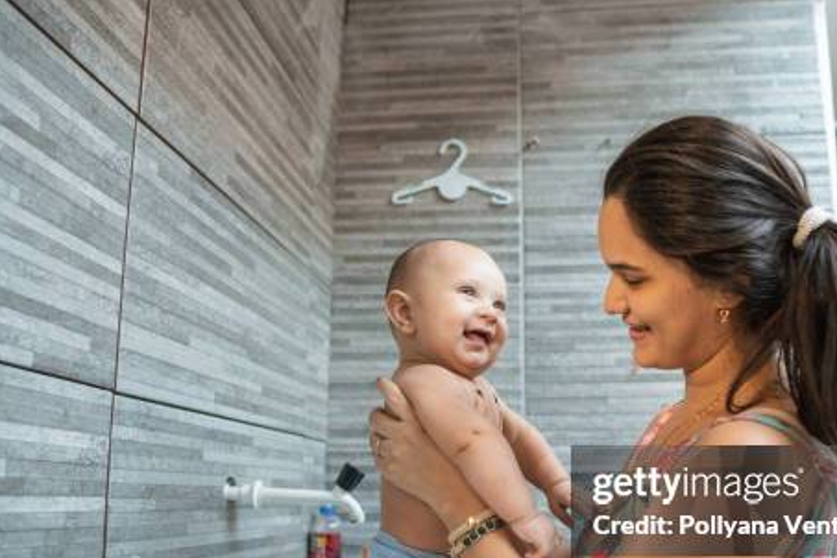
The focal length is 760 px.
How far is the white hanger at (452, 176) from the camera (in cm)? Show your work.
Opposite edges: (389, 197), (515, 198)
Real span ≈ 29.7 cm
Span in pixels = √((515 − 389)² + (198 − 197)²) = 126 px
Distance = focal length × real span ÷ span in pixels = 760 × 29.7 ÷ 126 = 179.1 cm
